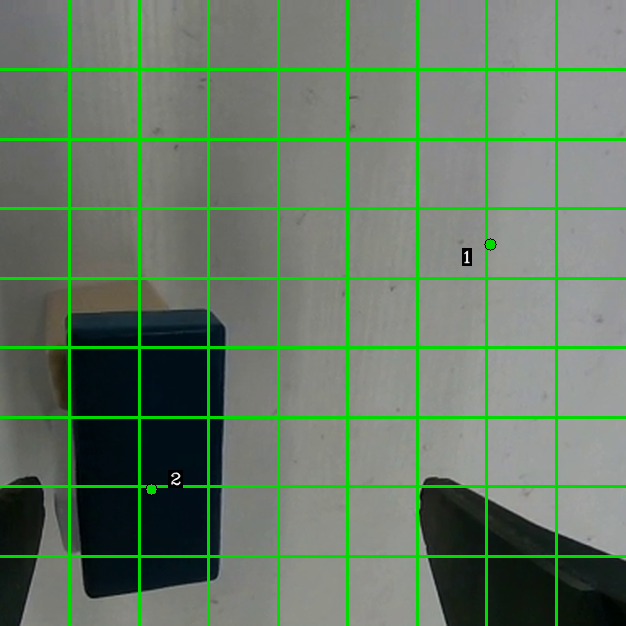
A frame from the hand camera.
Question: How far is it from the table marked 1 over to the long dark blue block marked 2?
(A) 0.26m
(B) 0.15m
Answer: B

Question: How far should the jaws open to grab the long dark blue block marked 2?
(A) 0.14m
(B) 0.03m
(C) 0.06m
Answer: B

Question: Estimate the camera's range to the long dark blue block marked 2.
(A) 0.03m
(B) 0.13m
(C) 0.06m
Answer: B

